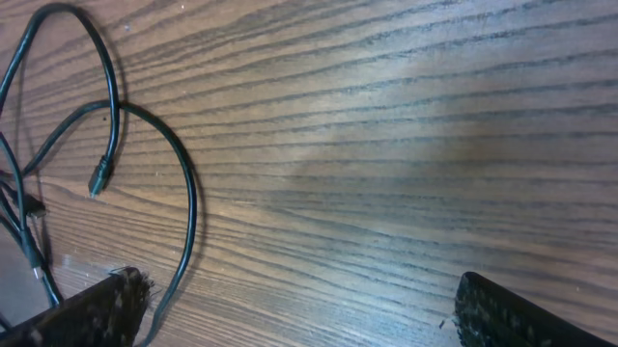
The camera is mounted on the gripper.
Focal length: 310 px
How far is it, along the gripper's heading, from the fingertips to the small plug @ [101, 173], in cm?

12.4 cm

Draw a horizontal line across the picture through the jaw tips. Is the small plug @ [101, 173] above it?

Yes

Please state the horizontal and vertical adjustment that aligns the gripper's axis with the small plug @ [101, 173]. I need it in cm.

Left by 14.3 cm, down by 2.0 cm

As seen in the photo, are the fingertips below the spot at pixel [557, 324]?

No

